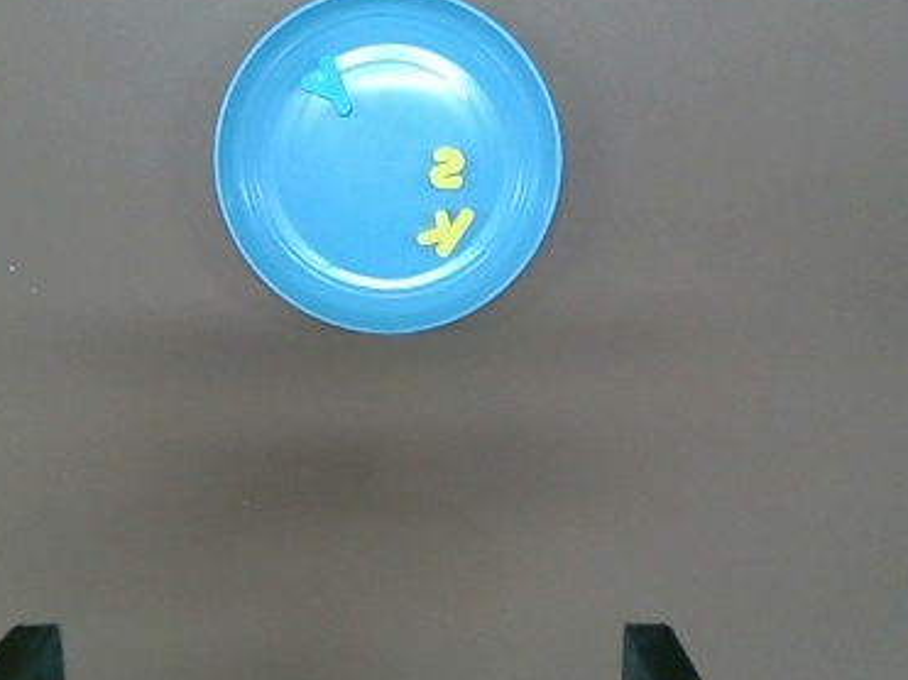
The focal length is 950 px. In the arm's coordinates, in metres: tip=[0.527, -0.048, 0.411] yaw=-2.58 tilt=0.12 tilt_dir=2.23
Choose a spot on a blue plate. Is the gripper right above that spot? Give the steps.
Blue plate: at (385, 140)
Going straight down, the gripper lands at: (379, 247)
Error right in the picture ~ 0.005 m
Error up in the picture ~ 0.062 m
Picture right, in the arm's axes = (cos(yaw), sin(yaw)) = (cos(-2.58), sin(-2.58)) = (-0.846, -0.533)
Picture up, in the arm's axes = (-sin(yaw), cos(yaw)) = (0.533, -0.846)
Move = error right * picture right + error up * picture up = 0.005 * (-0.846, -0.533) + 0.062 * (0.533, -0.846) = (0.029, -0.055) m
New position = tip + move = (0.527, -0.048) + (0.029, -0.055) = (0.556, -0.103) m
Length of the move = sqrt(0.029**2 + (-0.055)**2) = 0.062 m
Lined up (within 0.02 m)? 0.062 >= 0.02, so no
